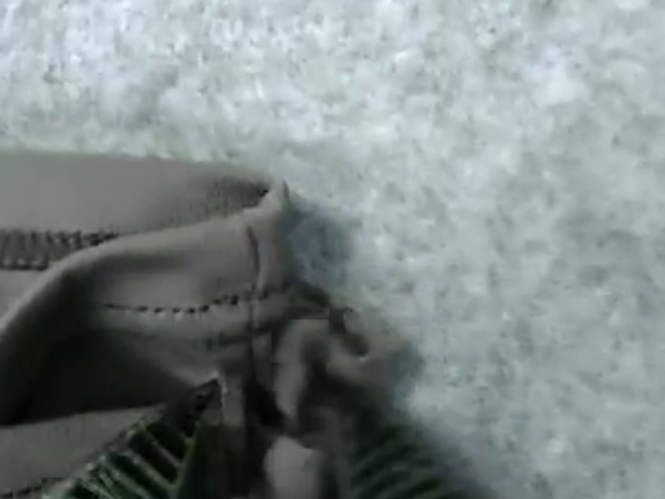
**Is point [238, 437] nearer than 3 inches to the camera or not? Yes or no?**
No

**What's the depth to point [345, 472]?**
4.3 inches

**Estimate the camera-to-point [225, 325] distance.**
5.1 inches

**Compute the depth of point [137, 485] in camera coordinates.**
4.1 inches

